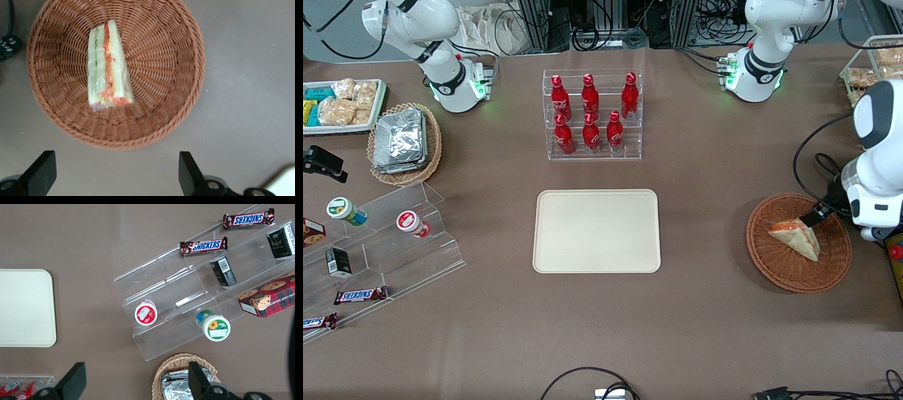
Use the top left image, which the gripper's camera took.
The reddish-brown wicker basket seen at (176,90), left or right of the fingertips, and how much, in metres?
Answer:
0.087 metres right
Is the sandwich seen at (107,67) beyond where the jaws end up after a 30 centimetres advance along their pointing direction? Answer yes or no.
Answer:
No
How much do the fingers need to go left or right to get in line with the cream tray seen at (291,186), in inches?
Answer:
12.9 inches right
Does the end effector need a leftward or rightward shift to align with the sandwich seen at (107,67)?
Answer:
Left
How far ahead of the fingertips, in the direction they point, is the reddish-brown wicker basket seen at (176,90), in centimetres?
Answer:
Approximately 21.1 centimetres
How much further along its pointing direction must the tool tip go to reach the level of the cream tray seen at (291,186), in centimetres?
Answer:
Approximately 22.7 centimetres
